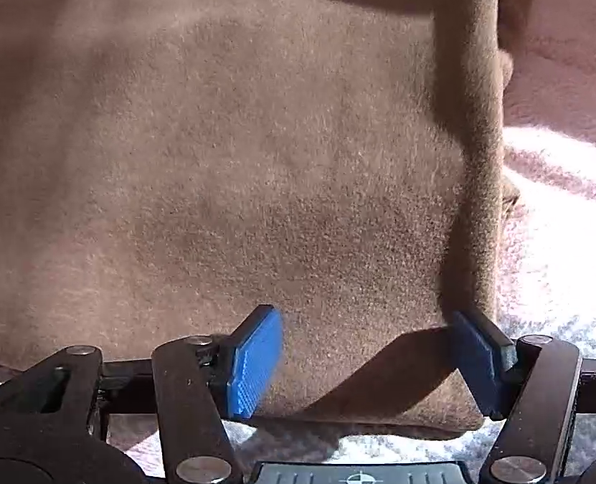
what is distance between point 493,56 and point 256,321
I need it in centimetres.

Best guess: 12.4cm.

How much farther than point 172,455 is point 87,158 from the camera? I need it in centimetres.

The gap is 14.1cm.

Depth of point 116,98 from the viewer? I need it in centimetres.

Maybe 21.4cm.

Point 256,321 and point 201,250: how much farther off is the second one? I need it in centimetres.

The gap is 6.7cm.

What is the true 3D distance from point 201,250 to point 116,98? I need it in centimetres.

They're about 8.1cm apart.

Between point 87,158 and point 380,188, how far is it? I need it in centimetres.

roughly 12.0cm

